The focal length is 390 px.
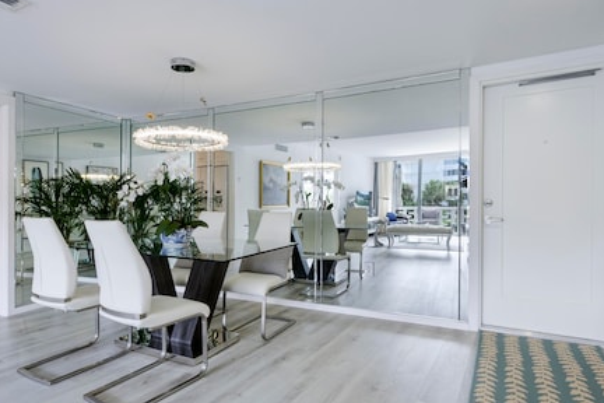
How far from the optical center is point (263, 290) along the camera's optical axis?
3.21 metres

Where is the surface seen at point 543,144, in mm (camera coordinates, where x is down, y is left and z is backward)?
(-482, -2067, -3335)

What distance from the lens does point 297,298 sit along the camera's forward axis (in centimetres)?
439

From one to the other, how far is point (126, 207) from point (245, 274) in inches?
45.8

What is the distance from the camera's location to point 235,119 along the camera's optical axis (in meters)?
4.82

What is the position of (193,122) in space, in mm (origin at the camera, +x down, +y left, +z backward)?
(-1007, 1382, -5063)

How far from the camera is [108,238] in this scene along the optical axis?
230 centimetres

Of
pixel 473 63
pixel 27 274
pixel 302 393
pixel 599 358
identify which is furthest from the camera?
pixel 27 274

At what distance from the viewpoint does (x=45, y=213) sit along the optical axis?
4.15 m

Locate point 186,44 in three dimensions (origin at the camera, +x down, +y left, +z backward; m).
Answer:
(-1.17, 0.86, -2.97)

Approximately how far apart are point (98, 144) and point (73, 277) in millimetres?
3126

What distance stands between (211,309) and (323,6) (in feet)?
7.52

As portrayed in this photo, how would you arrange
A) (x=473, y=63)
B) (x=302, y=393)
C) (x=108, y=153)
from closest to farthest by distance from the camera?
1. (x=302, y=393)
2. (x=473, y=63)
3. (x=108, y=153)

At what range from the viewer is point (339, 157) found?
14.8 feet

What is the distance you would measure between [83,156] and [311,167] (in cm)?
292

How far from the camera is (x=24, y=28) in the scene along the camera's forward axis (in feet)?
8.85

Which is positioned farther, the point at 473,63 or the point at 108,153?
the point at 108,153

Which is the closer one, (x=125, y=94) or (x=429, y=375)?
(x=429, y=375)

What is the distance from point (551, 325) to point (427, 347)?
1149 millimetres

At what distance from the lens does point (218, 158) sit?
498 cm

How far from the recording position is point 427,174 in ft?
14.3

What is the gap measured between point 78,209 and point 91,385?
2.21m
